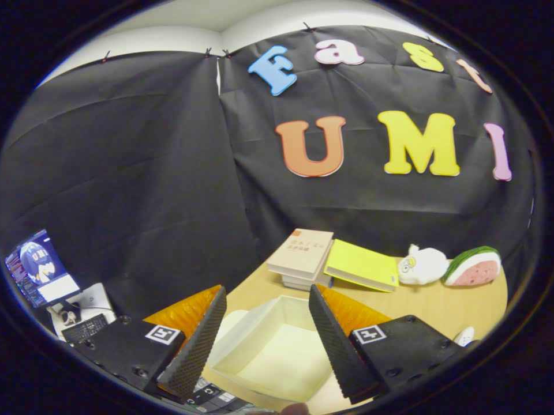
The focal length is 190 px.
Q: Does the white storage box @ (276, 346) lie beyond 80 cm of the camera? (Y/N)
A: N
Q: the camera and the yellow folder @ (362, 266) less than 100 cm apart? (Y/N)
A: Y
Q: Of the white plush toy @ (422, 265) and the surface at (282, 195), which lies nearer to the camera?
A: The white plush toy @ (422, 265) is closer.
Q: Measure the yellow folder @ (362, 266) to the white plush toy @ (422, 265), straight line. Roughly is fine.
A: 22 cm or so.
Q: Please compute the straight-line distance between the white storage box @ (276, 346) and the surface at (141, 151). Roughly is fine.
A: The distance is about 94 cm.
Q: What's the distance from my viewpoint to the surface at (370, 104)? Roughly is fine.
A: I'd estimate 61 cm.
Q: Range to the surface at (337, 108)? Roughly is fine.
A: Close to 69 cm.
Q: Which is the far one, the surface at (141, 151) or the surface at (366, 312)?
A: The surface at (141, 151) is further.
